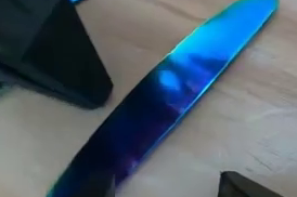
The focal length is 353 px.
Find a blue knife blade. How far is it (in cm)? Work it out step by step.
Pixel: (167, 94)
Edge pixels: (140, 82), (182, 120)
Apparent size = √((182 - 140)² + (120 - 82)²) = 57 px
True size ≈ 2.0 cm
Distance from the camera = focal length × true size / apparent size = 353 × 2.0 / 57 = 12.4 cm
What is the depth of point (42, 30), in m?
0.111
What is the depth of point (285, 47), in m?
0.113
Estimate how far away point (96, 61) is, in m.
0.128
